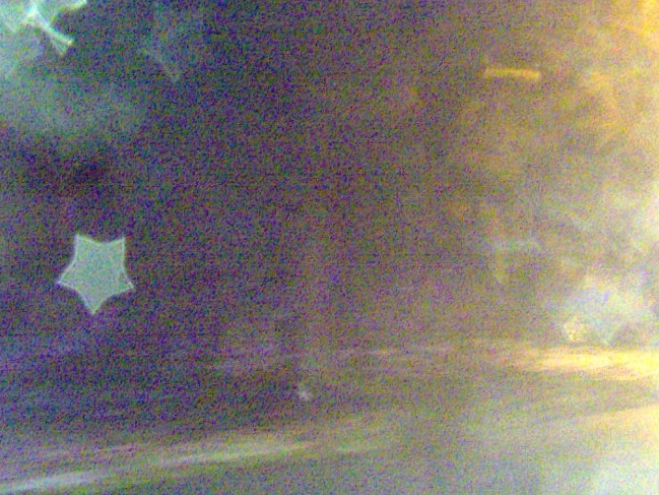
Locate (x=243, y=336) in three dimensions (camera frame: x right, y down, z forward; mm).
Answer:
(-1449, 1421, 16732)

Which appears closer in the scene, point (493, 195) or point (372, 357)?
point (372, 357)

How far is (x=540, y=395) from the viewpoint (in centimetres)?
1105

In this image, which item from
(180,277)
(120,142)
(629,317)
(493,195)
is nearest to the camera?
(180,277)

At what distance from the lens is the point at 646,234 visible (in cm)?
2732

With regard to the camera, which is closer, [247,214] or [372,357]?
[372,357]

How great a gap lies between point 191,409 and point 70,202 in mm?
9075

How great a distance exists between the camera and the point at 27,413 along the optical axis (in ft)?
32.2

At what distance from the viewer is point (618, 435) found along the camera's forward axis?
8708mm

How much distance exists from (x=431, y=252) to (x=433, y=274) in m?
1.07

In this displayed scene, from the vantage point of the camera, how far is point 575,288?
23.2 m

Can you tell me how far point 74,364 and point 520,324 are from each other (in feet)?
28.5

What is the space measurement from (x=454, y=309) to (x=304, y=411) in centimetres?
958

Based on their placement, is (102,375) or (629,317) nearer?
(102,375)

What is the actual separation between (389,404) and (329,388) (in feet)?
3.31

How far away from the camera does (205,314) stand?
670 inches

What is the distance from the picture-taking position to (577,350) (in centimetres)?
1876

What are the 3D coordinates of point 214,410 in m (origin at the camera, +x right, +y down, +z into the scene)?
(-1.19, 1.61, 10.37)

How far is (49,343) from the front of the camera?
1511 cm

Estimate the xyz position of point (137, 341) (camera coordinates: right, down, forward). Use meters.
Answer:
(-3.05, 1.43, 15.79)

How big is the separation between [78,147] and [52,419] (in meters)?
11.4

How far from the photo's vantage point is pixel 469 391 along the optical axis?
12179 millimetres

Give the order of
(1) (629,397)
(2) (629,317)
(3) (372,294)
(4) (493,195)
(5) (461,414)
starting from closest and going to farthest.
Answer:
(5) (461,414) < (1) (629,397) < (3) (372,294) < (2) (629,317) < (4) (493,195)
